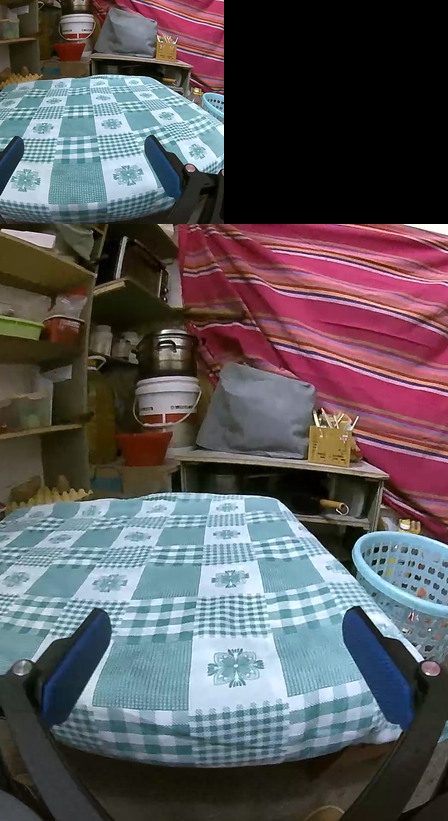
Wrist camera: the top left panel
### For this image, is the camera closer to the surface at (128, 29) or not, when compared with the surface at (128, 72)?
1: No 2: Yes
2

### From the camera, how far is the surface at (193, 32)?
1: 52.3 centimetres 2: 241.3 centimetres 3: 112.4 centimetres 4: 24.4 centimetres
3

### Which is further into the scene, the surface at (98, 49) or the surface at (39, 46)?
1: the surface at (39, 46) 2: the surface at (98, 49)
2

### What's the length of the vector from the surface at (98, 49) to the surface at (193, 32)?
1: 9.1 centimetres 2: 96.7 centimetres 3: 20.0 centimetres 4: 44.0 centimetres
2

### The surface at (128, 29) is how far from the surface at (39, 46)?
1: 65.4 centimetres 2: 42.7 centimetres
1

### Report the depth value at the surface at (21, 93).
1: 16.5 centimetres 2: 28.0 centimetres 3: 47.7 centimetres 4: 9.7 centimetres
3

